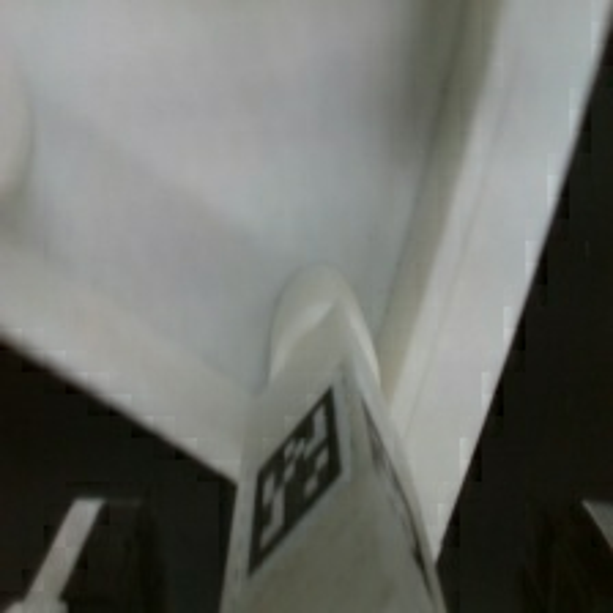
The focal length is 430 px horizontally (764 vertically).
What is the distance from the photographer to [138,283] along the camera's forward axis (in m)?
0.146

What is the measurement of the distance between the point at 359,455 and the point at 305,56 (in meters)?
0.085

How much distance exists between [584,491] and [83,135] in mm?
195

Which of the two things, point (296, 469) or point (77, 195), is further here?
point (77, 195)

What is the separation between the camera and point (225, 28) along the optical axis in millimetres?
134

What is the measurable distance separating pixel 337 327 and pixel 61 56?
0.335ft

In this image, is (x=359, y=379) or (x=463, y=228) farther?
(x=463, y=228)

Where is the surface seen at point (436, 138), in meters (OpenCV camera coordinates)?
(0.040, -0.030, 0.139)

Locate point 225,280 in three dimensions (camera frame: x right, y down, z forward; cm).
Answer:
(-2.9, -0.4, 14.7)

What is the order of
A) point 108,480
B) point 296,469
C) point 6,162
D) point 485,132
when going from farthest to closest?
point 108,480 > point 6,162 > point 485,132 > point 296,469

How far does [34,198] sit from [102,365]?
0.041m

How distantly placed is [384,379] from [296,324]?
1.18 inches

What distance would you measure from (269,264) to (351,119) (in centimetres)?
3.8

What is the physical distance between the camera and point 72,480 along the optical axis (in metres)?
0.158

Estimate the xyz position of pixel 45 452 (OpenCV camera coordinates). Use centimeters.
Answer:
(-9.6, 3.1, 15.6)

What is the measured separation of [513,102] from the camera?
0.116 metres

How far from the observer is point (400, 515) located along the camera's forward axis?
0.245ft

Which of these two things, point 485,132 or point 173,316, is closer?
point 485,132

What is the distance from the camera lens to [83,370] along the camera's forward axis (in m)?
0.130

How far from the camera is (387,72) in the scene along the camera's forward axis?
0.453ft

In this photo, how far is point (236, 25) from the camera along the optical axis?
134 millimetres

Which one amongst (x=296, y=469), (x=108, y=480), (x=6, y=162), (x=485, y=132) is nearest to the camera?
(x=296, y=469)

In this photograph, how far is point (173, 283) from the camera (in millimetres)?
146
